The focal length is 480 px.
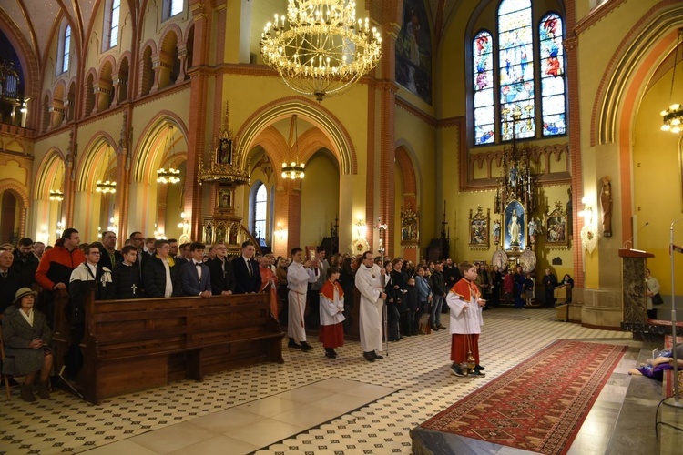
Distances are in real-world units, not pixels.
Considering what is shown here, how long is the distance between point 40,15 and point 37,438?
27.1 m

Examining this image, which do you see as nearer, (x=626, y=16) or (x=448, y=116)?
(x=626, y=16)

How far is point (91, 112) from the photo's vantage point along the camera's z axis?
21797mm

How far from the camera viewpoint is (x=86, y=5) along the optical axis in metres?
22.4

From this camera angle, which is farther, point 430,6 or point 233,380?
point 430,6

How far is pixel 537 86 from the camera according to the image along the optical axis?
774 inches

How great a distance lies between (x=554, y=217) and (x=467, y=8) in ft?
33.2

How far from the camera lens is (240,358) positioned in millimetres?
7238

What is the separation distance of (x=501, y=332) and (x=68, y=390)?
9.02 metres

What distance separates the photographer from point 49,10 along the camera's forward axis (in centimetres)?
2436

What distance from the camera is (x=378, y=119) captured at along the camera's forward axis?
1612 centimetres

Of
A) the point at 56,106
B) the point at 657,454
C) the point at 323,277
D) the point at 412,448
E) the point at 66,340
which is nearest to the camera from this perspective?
the point at 657,454

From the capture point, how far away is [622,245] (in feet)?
38.0

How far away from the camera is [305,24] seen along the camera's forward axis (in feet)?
32.0

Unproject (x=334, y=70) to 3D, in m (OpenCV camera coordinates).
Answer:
(-0.16, -3.69, 11.34)

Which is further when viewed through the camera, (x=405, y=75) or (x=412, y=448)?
(x=405, y=75)

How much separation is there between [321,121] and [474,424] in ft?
41.6

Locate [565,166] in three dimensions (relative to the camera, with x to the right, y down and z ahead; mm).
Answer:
(8681, -2387, 18766)

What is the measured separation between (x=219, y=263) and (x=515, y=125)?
16.2 meters

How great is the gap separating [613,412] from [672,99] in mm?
11921

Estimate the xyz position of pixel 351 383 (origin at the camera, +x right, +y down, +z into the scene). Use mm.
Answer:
(138, 2060, 6375)

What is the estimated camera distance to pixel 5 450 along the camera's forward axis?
400 cm

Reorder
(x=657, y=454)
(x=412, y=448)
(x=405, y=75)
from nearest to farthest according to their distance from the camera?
(x=657, y=454), (x=412, y=448), (x=405, y=75)
